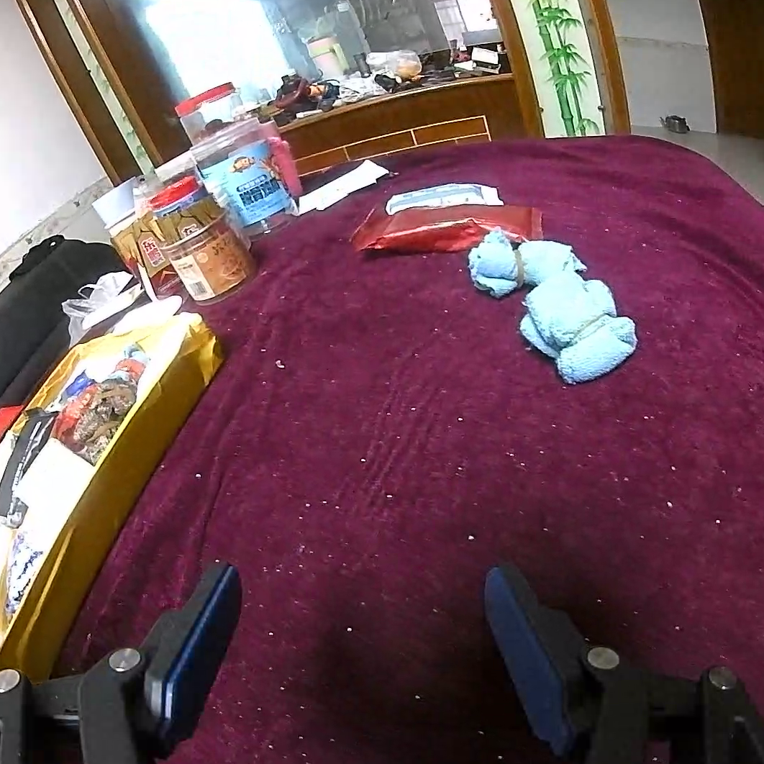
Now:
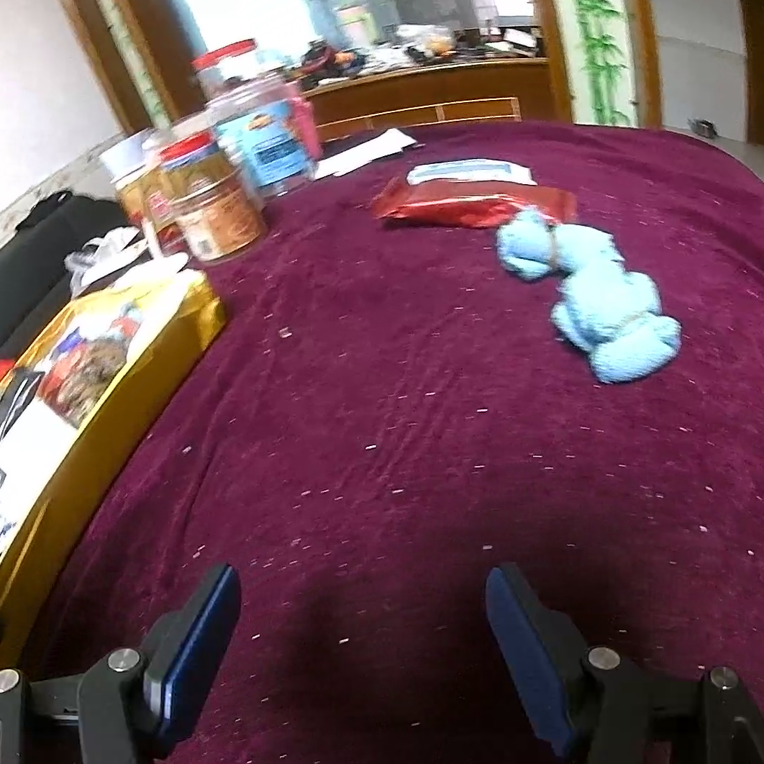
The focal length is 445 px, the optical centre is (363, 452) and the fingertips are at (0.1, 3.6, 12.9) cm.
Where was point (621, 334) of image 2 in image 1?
[581, 338]
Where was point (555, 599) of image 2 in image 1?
[544, 589]
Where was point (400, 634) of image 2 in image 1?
[399, 620]
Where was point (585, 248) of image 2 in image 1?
[550, 262]
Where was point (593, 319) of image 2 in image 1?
[555, 327]
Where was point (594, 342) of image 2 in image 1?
[558, 347]
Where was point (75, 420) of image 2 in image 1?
[91, 456]
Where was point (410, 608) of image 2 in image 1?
[407, 596]
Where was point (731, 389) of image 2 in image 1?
[692, 376]
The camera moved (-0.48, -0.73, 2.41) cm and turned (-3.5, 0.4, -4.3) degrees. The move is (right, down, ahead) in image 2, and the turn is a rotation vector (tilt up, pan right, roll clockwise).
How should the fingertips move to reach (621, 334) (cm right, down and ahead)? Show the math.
Match in image 1: (581, 338)
Lens distortion: too large to triangulate
Estimated depth ≈ 17.5 cm
Right of the camera ≈ 11.9 cm
Down from the camera ≈ -5.4 cm
Offset = (right, down, depth) − fingertips = (11.9, -5.4, 17.5) − (0.1, 3.6, 12.9) = (11.8, -9.0, 4.6) cm
Between the fingers? no
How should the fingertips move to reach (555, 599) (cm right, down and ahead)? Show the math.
Match in image 1: (544, 589)
Lens distortion: too large to triangulate
Estimated depth ≈ 14.2 cm
Right of the camera ≈ 6.8 cm
Down from the camera ≈ 5.3 cm
Offset = (right, down, depth) − fingertips = (6.8, 5.3, 14.2) − (0.1, 3.6, 12.9) = (6.7, 1.7, 1.3) cm
Between the fingers? no
